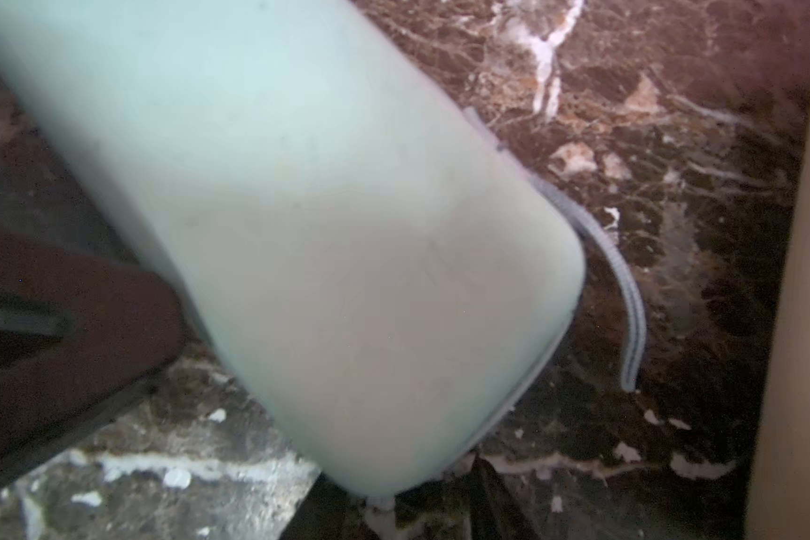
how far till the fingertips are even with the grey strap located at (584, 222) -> about 4.8 cm
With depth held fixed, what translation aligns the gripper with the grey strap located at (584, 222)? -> right 5.8 cm, up 5.8 cm
